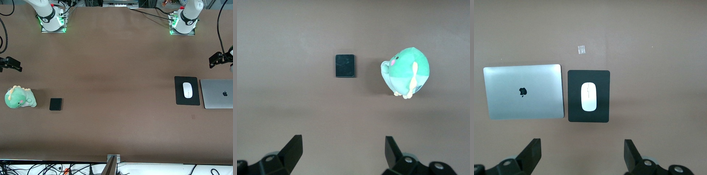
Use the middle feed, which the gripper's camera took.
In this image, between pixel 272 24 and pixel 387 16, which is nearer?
pixel 387 16

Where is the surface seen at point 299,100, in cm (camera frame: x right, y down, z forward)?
(-21.9, 5.0, 56.7)

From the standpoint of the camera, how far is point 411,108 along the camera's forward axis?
21.07 inches

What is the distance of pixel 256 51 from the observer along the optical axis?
1.810 ft

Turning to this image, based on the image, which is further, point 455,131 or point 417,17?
point 455,131

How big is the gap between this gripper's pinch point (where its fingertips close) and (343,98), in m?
0.389

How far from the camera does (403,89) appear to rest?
14.46 inches

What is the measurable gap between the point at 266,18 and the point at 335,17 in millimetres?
267

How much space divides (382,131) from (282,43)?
0.518 meters

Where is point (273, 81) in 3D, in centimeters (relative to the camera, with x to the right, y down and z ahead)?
(-32.6, -2.7, 56.4)

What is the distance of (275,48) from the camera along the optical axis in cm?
54.4

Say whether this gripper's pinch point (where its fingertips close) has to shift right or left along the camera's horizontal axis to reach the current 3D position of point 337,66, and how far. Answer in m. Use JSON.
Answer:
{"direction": "left", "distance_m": 0.051}

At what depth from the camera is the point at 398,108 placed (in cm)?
53.9

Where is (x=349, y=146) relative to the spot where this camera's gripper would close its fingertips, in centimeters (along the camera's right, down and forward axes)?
(-0.9, 18.0, 41.4)

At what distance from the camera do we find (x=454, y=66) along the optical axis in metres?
0.500

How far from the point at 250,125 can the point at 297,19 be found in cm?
48.8

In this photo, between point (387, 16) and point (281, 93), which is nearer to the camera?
point (387, 16)

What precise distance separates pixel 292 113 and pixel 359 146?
0.308m

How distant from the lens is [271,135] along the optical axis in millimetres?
602

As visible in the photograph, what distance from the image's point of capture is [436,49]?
49.6 centimetres

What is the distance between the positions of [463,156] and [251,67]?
0.906 metres

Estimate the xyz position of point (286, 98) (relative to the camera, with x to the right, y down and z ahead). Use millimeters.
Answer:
(-277, 41, 570)

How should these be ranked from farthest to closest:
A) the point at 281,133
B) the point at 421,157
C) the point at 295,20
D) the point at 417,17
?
the point at 281,133 → the point at 421,157 → the point at 295,20 → the point at 417,17

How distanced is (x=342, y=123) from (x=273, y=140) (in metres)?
0.320

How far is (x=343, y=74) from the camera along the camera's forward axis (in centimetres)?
52.6

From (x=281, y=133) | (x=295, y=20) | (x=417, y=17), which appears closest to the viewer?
(x=417, y=17)

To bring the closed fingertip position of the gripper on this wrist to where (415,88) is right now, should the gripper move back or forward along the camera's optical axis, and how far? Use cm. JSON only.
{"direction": "forward", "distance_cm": 18.7}
